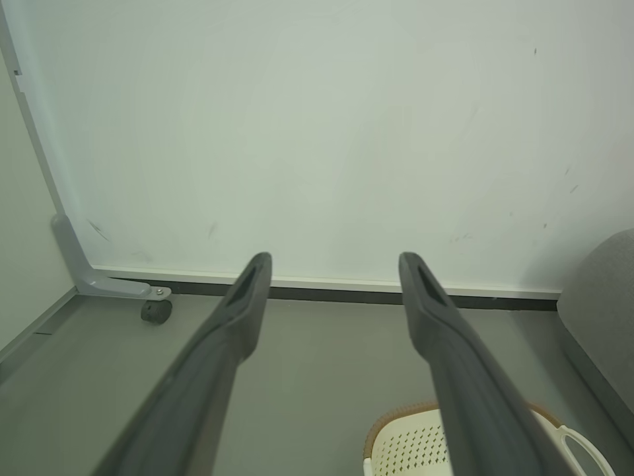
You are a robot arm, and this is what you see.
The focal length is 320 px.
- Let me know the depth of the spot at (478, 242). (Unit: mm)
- 712 millimetres.
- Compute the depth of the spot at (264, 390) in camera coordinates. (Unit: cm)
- 59.1 centimetres.
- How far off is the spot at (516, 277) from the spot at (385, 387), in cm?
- 43.7 centimetres.
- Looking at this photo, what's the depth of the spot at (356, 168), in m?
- 0.640 metres.
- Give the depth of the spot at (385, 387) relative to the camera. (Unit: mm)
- 607 millimetres.
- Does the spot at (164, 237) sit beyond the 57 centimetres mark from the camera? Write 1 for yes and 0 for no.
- 1
